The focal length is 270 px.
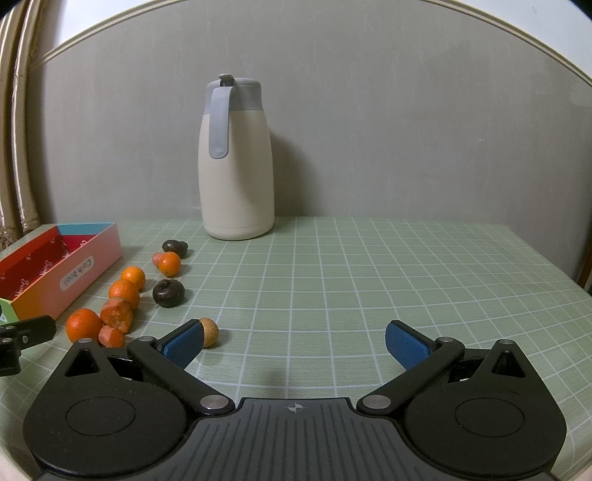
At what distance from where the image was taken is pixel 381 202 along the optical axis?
56.8 cm

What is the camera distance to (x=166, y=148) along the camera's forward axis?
0.541m

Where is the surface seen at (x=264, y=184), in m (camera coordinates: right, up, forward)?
(-0.048, 0.114, 0.438)

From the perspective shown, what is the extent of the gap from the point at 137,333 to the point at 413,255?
38.9 centimetres

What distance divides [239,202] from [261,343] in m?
0.248

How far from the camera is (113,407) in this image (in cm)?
4.6

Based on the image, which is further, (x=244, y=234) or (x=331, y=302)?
(x=244, y=234)

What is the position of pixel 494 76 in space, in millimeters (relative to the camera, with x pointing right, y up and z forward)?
(465, 415, 415)

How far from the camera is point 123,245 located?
0.445 meters

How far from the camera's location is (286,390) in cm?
19.5

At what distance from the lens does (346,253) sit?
0.412 meters

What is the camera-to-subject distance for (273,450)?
0.140 feet

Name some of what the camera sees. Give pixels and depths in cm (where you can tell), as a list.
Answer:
- colourful open box (76, 278): 28.3 cm
- tan longan (209, 332)
- cream thermos jug (237, 163): 39.5 cm

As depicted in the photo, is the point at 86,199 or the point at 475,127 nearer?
the point at 475,127

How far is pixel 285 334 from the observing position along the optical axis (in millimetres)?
255

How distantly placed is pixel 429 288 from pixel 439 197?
1.071 ft

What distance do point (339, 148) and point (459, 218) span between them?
12.90 inches

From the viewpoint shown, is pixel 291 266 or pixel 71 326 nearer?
pixel 71 326
